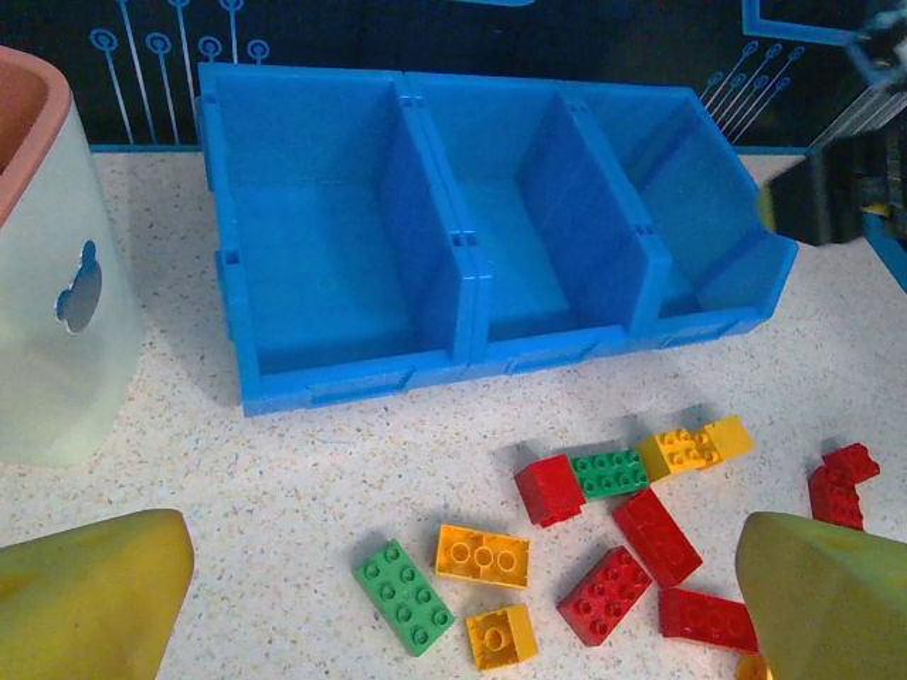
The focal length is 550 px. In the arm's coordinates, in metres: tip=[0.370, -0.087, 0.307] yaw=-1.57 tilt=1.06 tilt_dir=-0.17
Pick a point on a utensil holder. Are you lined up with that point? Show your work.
Utensil holder: at (50, 284)
Spot straight below the gripper: (321, 640)
Error right in the image ~ -0.149 m
Error up in the image ~ 0.128 m
Image right, in the arm's axes = (cos(yaw), sin(yaw)) = (cos(-1.57), sin(-1.57)) = (0.001, -1.000)
Image up, in the arm's axes = (-sin(yaw), cos(yaw)) = (1.000, 0.001)
Move = error right * image right + error up * image up = -0.149 * (0.001, -1.000) + 0.128 * (1.000, 0.001) = (0.128, 0.149) m
Target = tip + move = (0.370, -0.087) + (0.128, 0.149) = (0.498, 0.062) m
Length of the move = sqrt(0.128**2 + 0.149**2) = 0.196 m
Lined up (within 0.02 m)? 0.196 >= 0.02, so no
